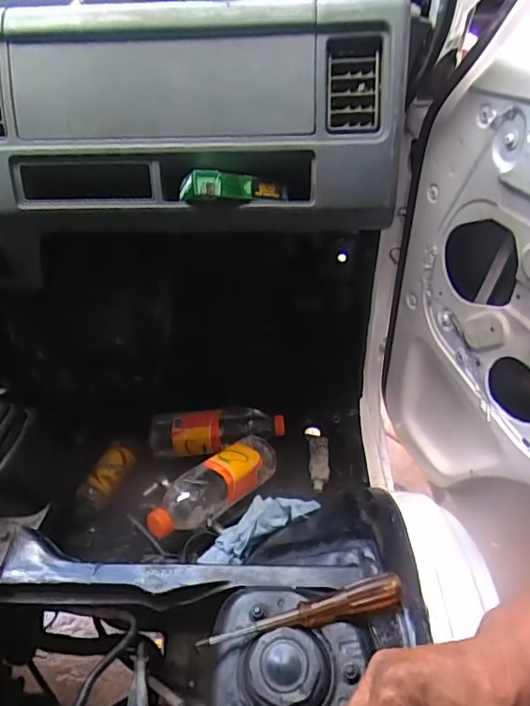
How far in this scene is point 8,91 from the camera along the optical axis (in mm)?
522

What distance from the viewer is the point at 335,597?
0.523 m

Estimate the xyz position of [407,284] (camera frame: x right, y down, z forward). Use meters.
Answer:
(0.227, -0.109, 0.828)

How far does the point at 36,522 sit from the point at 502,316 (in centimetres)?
69.7

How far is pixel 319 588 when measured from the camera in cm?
55.6

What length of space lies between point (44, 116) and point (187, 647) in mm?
660

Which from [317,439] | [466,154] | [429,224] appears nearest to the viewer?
[466,154]

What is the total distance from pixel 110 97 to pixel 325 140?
223mm

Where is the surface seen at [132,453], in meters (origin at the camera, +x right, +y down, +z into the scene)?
(-0.237, 0.180, 0.931)

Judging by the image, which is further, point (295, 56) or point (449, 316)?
point (449, 316)

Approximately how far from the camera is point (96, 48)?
50.9 centimetres

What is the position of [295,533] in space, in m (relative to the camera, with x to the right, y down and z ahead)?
(0.041, 0.240, 0.694)

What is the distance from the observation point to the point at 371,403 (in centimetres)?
106.8

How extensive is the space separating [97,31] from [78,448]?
0.629 meters

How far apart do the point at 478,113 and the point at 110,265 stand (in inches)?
23.97

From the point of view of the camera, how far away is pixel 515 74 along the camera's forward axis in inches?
21.05

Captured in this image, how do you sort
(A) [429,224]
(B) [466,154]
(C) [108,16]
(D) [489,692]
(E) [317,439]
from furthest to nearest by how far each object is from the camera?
(E) [317,439], (A) [429,224], (B) [466,154], (C) [108,16], (D) [489,692]

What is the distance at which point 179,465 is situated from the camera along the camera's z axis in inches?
37.64

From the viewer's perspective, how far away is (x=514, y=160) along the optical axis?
0.577 m

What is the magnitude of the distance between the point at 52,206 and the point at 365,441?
2.352 ft

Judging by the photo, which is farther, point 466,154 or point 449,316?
point 449,316

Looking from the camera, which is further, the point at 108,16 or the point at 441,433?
the point at 441,433

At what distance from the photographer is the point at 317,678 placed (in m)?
0.479
